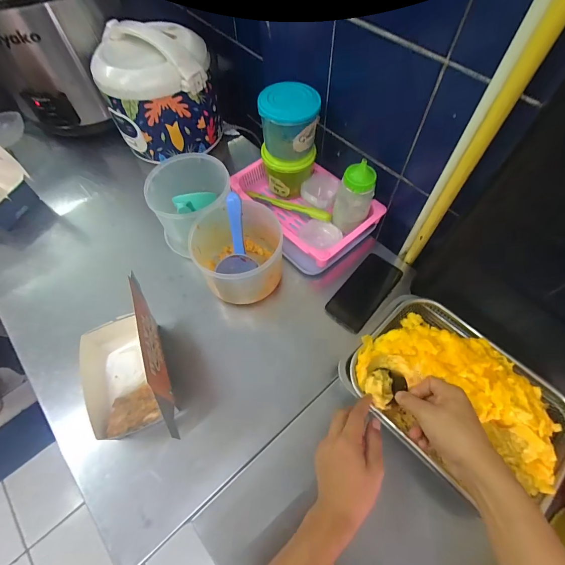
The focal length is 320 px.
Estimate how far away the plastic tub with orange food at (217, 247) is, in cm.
61.4
